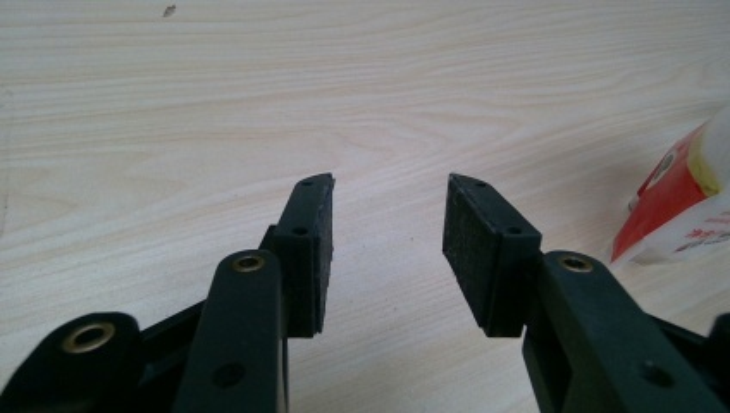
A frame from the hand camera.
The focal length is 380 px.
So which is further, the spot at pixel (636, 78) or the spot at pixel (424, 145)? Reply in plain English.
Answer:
Given the spot at pixel (636, 78) and the spot at pixel (424, 145), the farther one from the lens is the spot at pixel (636, 78).
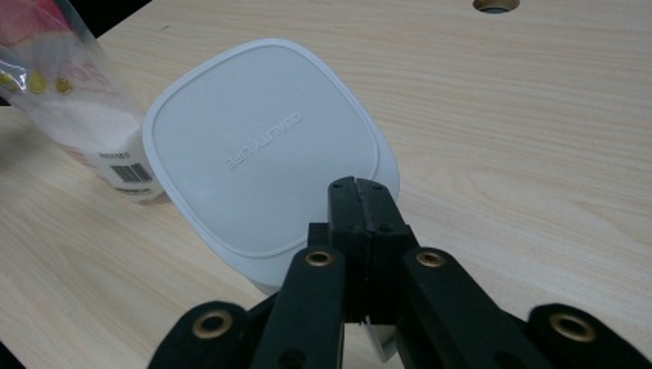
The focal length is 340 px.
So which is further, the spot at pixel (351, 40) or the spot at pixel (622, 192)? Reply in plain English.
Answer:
Given the spot at pixel (351, 40) and the spot at pixel (622, 192), the farther one from the lens is the spot at pixel (351, 40).
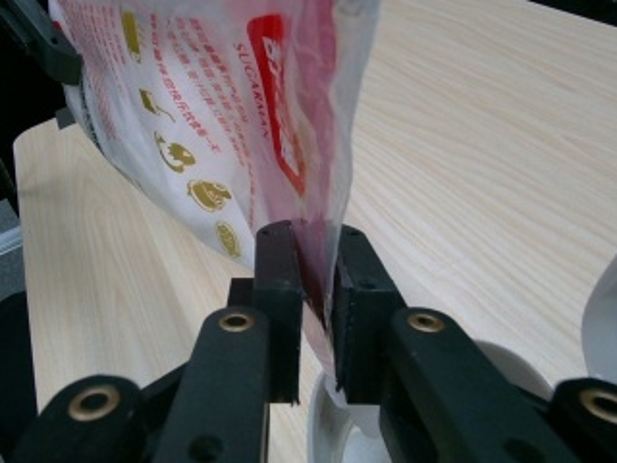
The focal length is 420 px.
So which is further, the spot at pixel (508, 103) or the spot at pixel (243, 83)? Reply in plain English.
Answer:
Given the spot at pixel (508, 103) and the spot at pixel (243, 83), the farther one from the lens is the spot at pixel (508, 103).
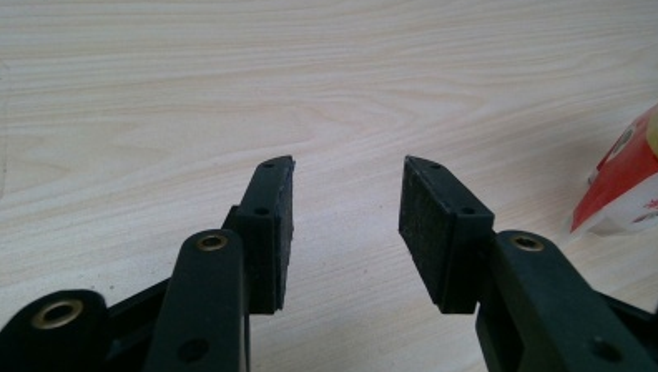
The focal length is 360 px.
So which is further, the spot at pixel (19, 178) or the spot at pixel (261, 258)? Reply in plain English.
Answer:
Given the spot at pixel (19, 178) and the spot at pixel (261, 258), the farther one from the lens is the spot at pixel (19, 178).
